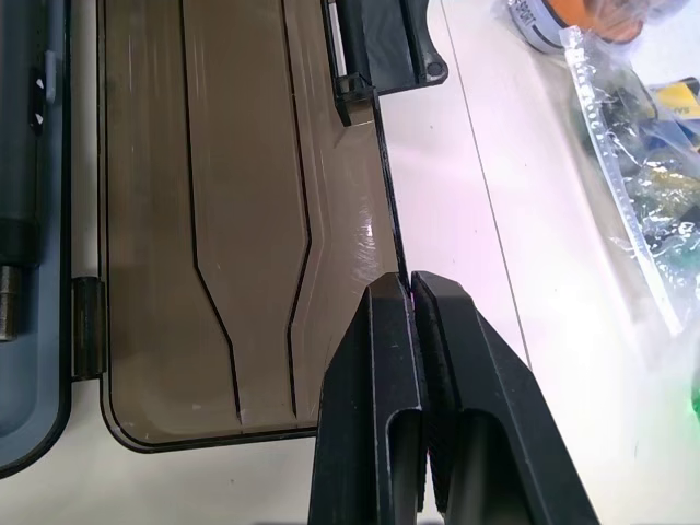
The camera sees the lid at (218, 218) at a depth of 0.131 metres.
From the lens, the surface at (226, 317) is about 0.124 metres away.
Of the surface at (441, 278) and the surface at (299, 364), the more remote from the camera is the surface at (299, 364).
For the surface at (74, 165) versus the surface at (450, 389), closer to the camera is the surface at (450, 389).
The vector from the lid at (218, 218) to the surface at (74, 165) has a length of 0.053 metres.
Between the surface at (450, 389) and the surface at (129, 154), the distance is 0.124 metres.
